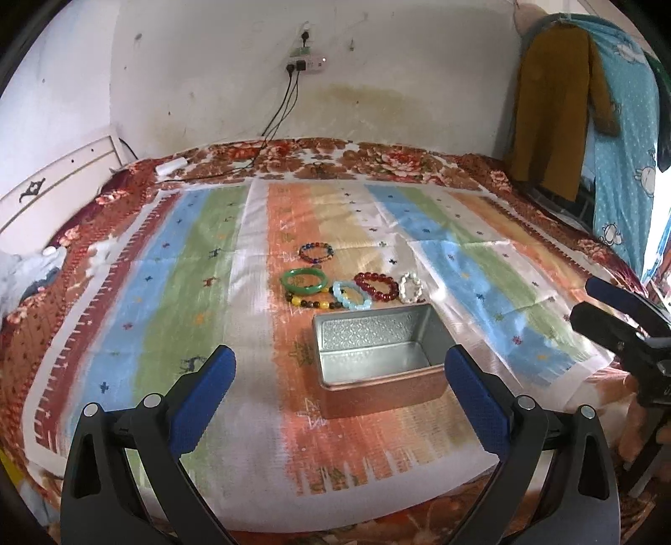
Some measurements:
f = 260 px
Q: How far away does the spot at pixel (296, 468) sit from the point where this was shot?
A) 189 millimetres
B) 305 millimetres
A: A
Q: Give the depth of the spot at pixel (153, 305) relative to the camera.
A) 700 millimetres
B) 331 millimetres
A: B
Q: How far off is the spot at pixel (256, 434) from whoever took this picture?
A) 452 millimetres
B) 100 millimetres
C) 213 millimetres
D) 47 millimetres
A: C
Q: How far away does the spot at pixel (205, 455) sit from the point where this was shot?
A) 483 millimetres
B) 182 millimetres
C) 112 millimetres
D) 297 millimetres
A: B
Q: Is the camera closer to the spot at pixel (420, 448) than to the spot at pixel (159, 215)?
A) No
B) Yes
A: B
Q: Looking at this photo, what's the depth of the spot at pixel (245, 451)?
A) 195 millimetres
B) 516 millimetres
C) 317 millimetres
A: A
